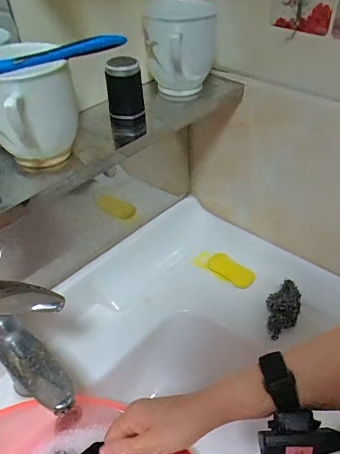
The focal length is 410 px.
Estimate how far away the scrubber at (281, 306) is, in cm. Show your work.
Endpoints: (289, 279), (273, 340)
True span ≈ 9.3 cm
Apparent span = √((289 − 273)² + (340 − 279)²) = 63 px
Depth = focal length × true span ÷ apparent span = 410 × 9.3 ÷ 63 = 60.5 cm
